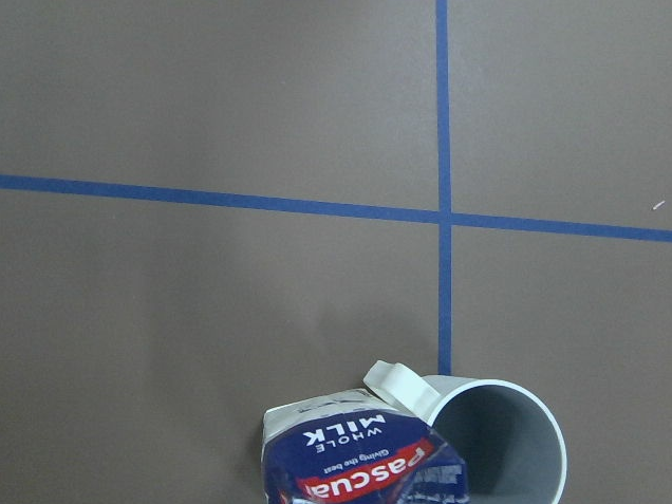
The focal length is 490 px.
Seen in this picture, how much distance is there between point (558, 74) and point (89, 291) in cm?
41.4

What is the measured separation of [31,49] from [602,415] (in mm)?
511

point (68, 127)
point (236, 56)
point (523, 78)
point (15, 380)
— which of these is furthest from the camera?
point (523, 78)

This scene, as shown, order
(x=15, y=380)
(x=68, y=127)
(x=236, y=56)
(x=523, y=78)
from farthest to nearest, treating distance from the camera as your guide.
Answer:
(x=523, y=78), (x=236, y=56), (x=68, y=127), (x=15, y=380)

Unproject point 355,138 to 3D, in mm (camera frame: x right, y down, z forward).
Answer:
(15, -89, 388)

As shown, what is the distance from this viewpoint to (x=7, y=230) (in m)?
0.338

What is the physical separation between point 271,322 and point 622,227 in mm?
298

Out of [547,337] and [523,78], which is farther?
[523,78]

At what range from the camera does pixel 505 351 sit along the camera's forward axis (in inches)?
14.66

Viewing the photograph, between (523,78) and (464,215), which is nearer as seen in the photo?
(464,215)

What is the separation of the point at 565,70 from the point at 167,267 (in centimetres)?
37.0

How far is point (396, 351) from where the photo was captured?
0.360 metres

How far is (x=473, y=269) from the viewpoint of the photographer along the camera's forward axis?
381 mm

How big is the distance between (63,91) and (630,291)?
1.524 ft

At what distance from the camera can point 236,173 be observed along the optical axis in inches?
14.51

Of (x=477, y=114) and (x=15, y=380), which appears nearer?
(x=15, y=380)

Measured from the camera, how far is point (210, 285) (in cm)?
35.0

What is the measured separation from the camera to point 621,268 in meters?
0.399

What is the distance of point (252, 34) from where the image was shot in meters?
0.392

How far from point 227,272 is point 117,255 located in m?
0.077

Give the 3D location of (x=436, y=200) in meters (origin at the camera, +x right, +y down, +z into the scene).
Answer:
(0.080, -0.041, 0.388)

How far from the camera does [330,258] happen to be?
367 mm

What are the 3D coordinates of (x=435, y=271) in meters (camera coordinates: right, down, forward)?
(0.077, 0.015, 0.377)
